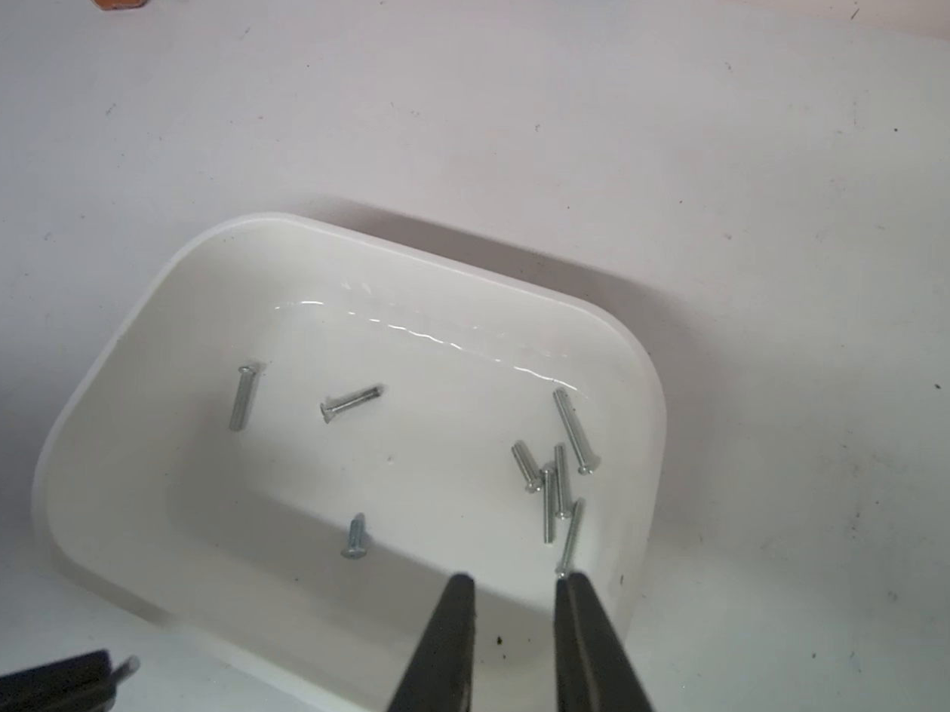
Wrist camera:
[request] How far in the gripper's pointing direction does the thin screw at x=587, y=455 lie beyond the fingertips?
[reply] Around 5.6 inches.
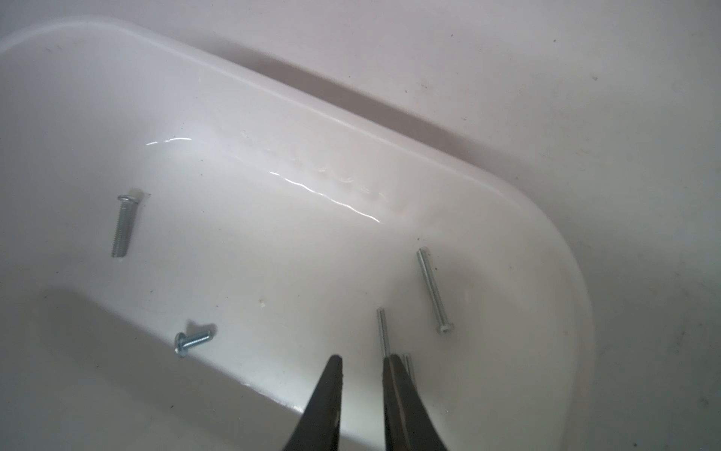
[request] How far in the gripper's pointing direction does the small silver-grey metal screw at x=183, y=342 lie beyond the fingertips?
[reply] Around 1.3 inches.
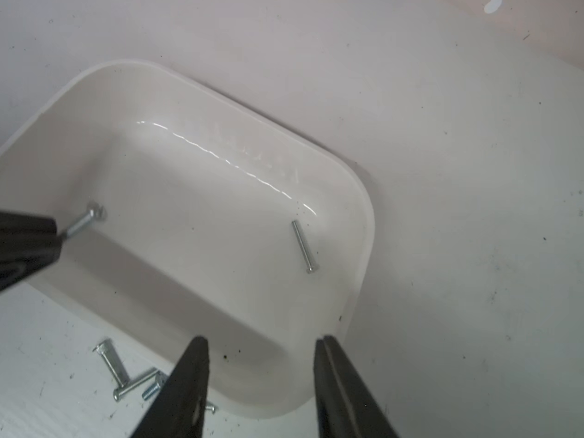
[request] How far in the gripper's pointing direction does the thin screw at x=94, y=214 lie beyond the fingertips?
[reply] Around 6.1 inches.
